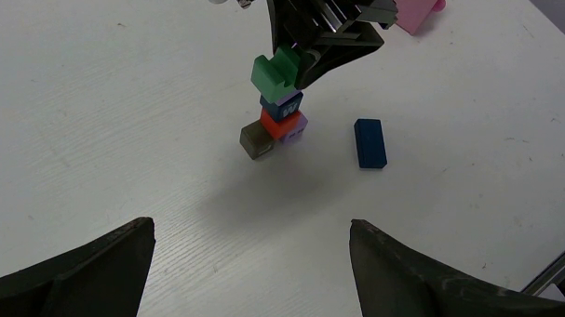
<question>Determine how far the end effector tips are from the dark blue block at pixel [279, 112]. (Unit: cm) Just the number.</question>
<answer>22.4</answer>
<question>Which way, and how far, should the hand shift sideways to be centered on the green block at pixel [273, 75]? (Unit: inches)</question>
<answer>0.5 right</answer>
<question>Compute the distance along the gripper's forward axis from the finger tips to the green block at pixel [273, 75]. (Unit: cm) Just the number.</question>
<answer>17.7</answer>
